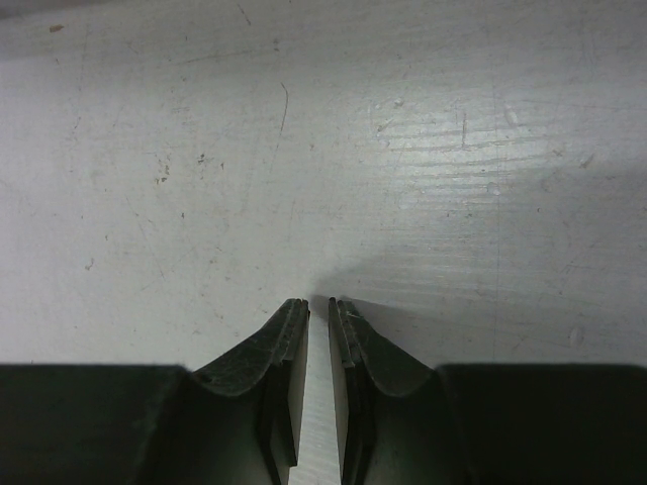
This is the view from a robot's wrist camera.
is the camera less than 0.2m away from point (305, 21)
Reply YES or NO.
YES

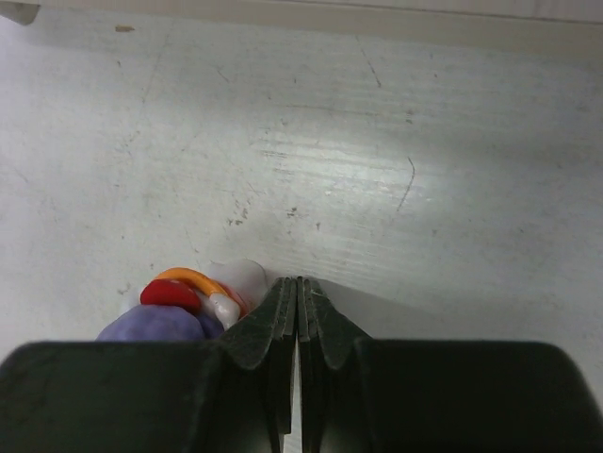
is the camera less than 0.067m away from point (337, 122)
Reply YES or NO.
NO

